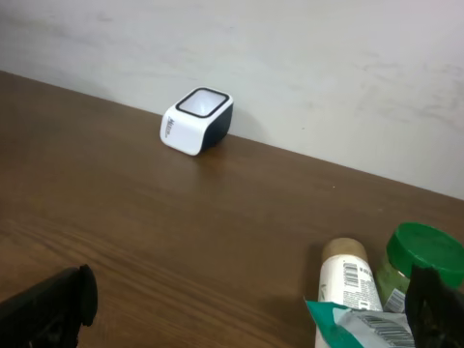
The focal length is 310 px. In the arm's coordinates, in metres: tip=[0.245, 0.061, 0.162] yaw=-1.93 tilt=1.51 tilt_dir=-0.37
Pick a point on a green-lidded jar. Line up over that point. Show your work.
Green-lidded jar: at (422, 246)
Spot straight below the gripper: below the picture
Gap right in the picture ≈ 0.174 m
Gap up in the picture ≈ 0.146 m
Picture right, in the arm's axes = (cos(yaw), sin(yaw)) = (cos(-1.93), sin(-1.93)) = (-0.352, -0.936)
Picture up, in the arm's axes = (-sin(yaw), cos(yaw)) = (0.936, -0.352)
Move = gap right · picture right + gap up · picture up = 0.174 · (-0.352, -0.936) + 0.146 · (0.936, -0.352) = (0.075, -0.214) m
Target = tip + move = (0.245, 0.061) + (0.075, -0.214) = (0.320, -0.153) m
Length of the move = √(0.075² + (-0.214)²) = 0.227 m
Lined up before moving (within 0.02 m)? 0.227 ≥ 0.02, so no
